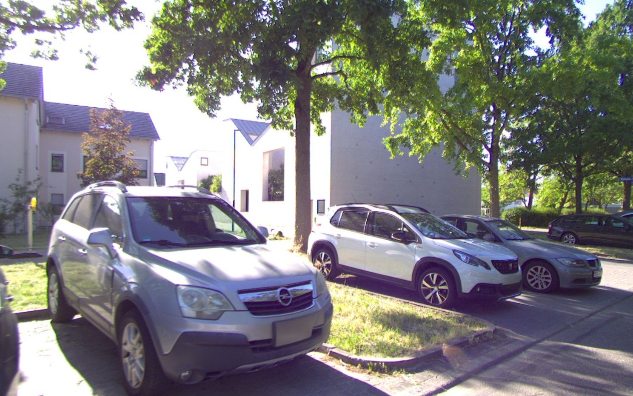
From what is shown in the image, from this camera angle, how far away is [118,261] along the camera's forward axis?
3.65m

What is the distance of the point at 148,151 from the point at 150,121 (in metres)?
3.98

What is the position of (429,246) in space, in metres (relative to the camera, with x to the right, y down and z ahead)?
(1.79, 0.75, 6.82)

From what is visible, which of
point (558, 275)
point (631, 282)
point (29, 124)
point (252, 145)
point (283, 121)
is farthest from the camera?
point (252, 145)

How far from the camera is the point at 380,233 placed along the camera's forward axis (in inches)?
298

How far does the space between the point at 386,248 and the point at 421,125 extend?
1503 cm

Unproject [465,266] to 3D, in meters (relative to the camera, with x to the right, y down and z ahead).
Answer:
(2.21, 0.98, 6.39)

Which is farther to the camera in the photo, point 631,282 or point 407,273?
point 631,282

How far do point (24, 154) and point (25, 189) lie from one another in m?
1.77

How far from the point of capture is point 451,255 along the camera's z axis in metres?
6.52

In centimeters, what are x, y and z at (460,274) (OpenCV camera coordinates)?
(213, 110, 638)

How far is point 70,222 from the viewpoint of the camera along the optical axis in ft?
16.5

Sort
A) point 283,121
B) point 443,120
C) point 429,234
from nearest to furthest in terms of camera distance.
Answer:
1. point 429,234
2. point 283,121
3. point 443,120

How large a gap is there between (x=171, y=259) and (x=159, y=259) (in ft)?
0.38

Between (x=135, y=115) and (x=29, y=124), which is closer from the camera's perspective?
(x=29, y=124)

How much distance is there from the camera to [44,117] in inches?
1160

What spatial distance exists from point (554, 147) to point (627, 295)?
60.5 feet

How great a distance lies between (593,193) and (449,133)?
37.7m

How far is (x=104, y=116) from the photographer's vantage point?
24.6m

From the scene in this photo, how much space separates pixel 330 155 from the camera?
2898 cm

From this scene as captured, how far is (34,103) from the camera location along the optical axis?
78.4 feet

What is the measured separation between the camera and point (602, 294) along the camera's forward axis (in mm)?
8079

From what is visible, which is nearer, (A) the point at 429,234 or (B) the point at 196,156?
(A) the point at 429,234
